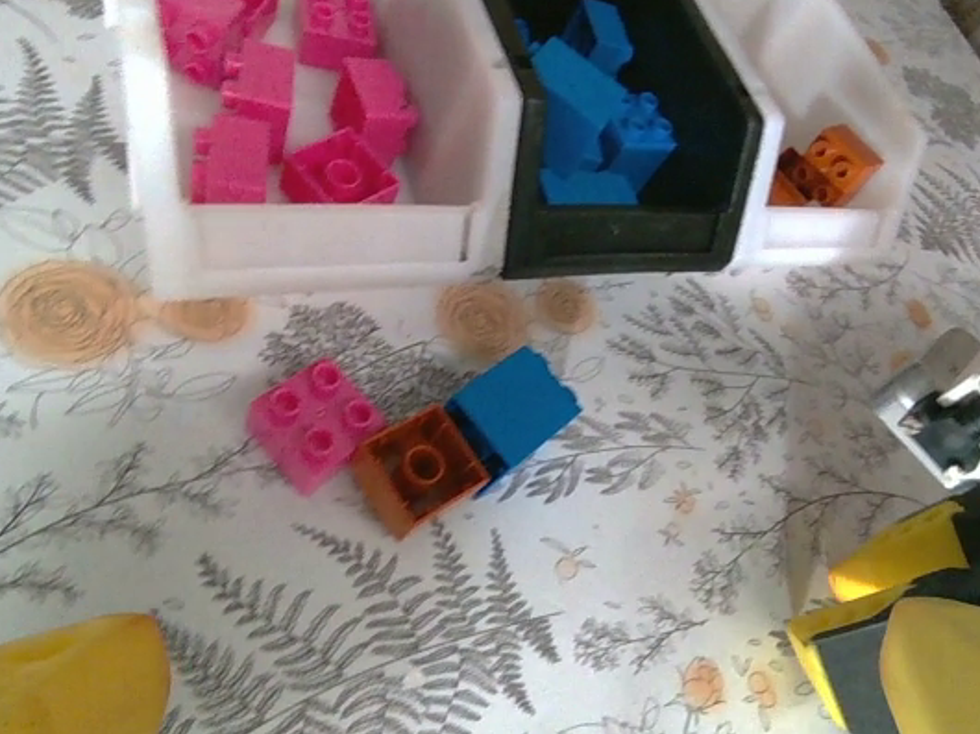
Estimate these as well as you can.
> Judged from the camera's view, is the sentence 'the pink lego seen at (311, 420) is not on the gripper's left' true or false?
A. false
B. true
A.
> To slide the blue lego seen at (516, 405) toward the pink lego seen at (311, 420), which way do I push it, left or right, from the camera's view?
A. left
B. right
A.
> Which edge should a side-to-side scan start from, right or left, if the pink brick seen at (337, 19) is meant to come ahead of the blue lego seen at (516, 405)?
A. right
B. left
B.
